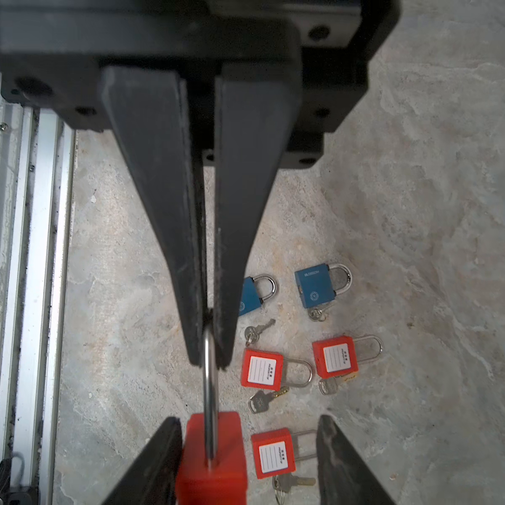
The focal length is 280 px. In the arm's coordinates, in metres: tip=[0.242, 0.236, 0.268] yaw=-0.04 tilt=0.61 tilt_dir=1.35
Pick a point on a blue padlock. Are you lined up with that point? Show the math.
Blue padlock: pixel (313, 279)
Where the gripper would land if lowered vertically: (238, 434)
Offset right in the image ≈ 0.123 m
Offset up in the image ≈ 0.074 m
Image right, in the arm's axes = (cos(yaw), sin(yaw)) = (cos(-0.04), sin(-0.04)) = (0.999, -0.040)
Image up, in the arm's axes = (-sin(yaw), cos(yaw)) = (0.040, 0.999)
Move = offset right × image right + offset up × image up = 0.123 × (0.999, -0.040) + 0.074 × (0.040, 0.999) = (0.126, 0.069) m
Goal = tip + move = (0.242, 0.236) + (0.126, 0.069) = (0.368, 0.305) m
Length of the move = √(0.126² + 0.069²) = 0.144 m
Lined up (within 0.02 m)? 0.144 ≥ 0.02, so no
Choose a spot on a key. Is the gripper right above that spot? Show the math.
Key: pixel (254, 330)
Where the gripper would land if lowered vertically: (238, 434)
Offset right in the image ≈ 0.052 m
Offset up in the image ≈ 0.016 m
Image right, in the arm's axes = (cos(yaw), sin(yaw)) = (cos(-0.04), sin(-0.04)) = (0.999, -0.040)
Image up, in the arm's axes = (-sin(yaw), cos(yaw)) = (0.040, 0.999)
Move = offset right × image right + offset up × image up = 0.052 × (0.999, -0.040) + 0.016 × (0.040, 0.999) = (0.053, 0.014) m
Goal = tip + move = (0.242, 0.236) + (0.053, 0.014) = (0.295, 0.250) m
Length of the move = √(0.053² + 0.014²) = 0.055 m
Lined up (within 0.02 m)? 0.055 ≥ 0.02, so no
